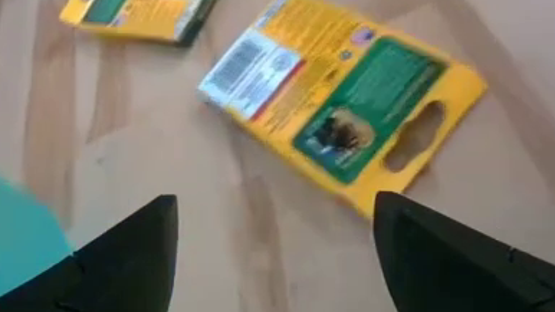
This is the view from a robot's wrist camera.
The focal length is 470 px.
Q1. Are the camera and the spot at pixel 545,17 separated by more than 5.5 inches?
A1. yes

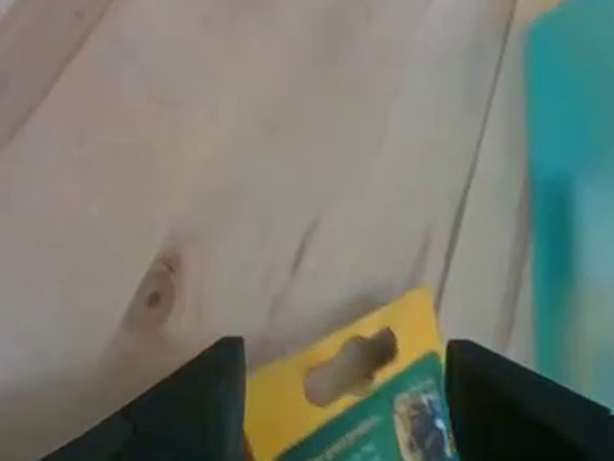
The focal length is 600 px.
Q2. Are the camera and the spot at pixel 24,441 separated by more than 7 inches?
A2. no

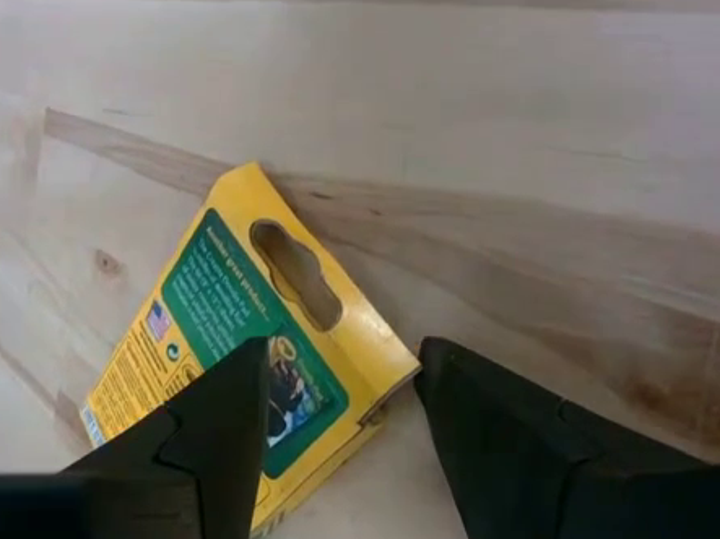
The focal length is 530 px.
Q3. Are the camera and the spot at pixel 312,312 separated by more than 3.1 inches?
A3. yes

